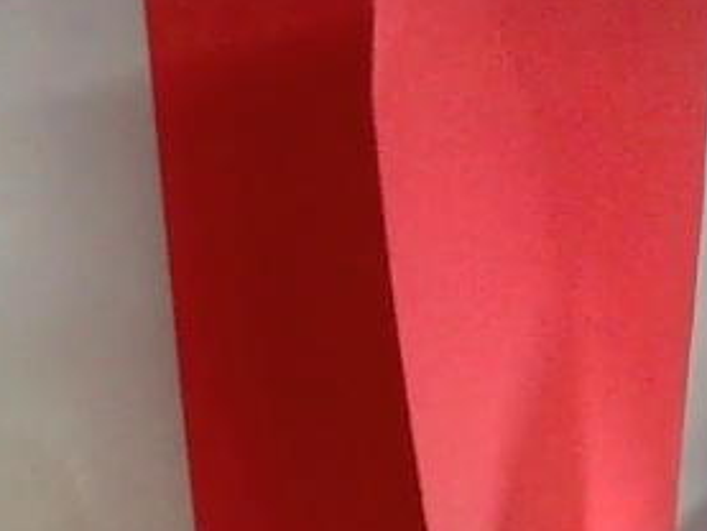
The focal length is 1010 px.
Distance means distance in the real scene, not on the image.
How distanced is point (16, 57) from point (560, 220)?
0.072 m

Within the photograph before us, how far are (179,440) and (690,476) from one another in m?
0.117

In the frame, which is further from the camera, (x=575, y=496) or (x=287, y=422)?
(x=575, y=496)

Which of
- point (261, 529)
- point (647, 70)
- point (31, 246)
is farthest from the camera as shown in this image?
point (647, 70)

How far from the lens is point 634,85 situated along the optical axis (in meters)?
0.137

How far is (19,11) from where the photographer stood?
0.276 feet

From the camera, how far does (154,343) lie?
10.0cm

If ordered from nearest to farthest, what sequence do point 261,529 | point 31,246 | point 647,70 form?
point 31,246 → point 261,529 → point 647,70

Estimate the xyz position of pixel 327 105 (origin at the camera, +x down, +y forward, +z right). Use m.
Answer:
(-0.016, 0.100, -0.002)

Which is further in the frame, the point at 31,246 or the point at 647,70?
the point at 647,70

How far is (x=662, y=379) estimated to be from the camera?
165 millimetres

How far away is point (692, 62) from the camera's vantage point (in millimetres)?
148

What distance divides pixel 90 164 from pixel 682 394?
0.395 ft

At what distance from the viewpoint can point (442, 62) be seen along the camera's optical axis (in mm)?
108

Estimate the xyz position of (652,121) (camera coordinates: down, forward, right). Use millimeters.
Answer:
(-21, 143, 44)

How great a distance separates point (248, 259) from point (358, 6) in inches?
1.07

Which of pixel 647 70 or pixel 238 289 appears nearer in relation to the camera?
pixel 238 289

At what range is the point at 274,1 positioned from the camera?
0.095m

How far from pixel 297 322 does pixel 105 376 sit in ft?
0.064

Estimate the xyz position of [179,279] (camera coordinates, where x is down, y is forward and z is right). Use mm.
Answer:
(1, 100, -17)

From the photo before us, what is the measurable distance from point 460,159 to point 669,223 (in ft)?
0.183

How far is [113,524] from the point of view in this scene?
0.103 metres

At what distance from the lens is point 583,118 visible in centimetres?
13.0
